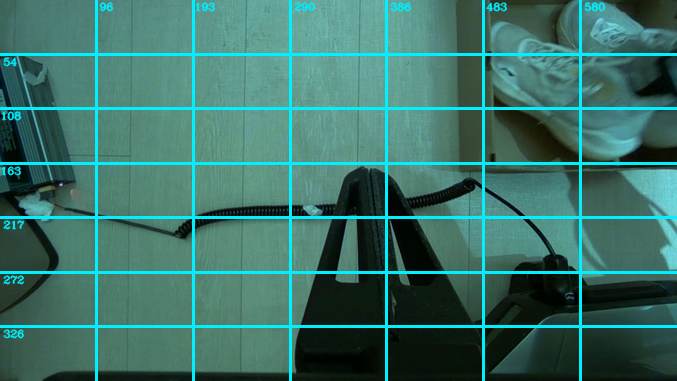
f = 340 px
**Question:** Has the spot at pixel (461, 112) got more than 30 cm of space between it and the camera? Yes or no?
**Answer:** Yes.

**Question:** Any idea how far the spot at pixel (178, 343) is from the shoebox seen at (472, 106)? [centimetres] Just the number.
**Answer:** 66.3

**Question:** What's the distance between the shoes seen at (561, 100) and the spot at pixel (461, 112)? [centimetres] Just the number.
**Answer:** 15.4

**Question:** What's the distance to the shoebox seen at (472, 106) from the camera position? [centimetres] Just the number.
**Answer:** 57.6

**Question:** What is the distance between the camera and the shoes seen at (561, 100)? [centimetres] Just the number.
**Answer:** 52.9

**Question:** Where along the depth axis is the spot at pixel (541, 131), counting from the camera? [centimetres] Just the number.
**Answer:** 62.8

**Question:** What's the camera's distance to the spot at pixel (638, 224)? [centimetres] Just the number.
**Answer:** 63.9

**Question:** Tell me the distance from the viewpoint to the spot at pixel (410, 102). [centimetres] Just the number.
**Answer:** 63.3

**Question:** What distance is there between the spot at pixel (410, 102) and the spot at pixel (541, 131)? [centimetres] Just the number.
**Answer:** 24.8

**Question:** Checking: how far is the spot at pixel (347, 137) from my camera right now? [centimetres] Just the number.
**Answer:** 63.0

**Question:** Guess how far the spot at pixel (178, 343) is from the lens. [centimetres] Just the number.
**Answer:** 61.9

